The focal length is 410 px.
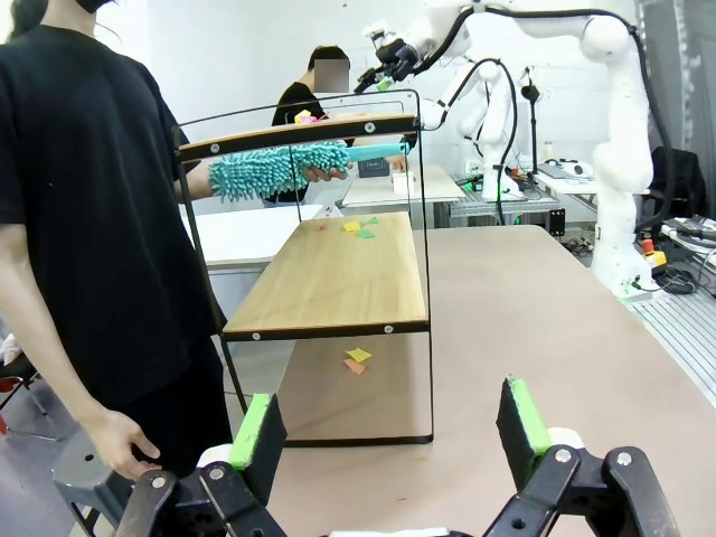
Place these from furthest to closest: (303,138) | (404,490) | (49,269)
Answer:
1. (49,269)
2. (404,490)
3. (303,138)

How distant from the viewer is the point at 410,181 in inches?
82.51

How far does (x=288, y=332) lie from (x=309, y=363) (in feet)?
0.77

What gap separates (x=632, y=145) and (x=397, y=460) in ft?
2.87

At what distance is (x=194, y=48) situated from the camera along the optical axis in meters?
2.01

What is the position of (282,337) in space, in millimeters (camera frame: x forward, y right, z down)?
(377, -73, 59)

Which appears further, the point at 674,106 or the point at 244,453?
the point at 674,106

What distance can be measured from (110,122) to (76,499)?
104.5 centimetres

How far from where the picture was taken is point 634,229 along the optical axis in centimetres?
88.7

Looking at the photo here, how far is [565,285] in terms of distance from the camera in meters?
0.74

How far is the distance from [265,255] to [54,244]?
0.71 meters

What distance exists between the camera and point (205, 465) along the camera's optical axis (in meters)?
0.09

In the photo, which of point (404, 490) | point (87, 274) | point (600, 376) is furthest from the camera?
point (600, 376)

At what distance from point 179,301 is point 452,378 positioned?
0.45 metres

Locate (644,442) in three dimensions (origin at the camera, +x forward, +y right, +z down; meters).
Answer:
(0.355, 0.330, 0.193)

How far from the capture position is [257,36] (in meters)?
3.06

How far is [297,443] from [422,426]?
14.8cm

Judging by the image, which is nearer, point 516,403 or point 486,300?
point 516,403

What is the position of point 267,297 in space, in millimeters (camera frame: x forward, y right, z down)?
(443, -101, 24)

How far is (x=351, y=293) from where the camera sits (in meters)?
0.43

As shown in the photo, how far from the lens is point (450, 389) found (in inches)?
19.93

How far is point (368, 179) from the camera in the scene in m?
2.45

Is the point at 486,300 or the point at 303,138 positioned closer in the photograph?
the point at 303,138
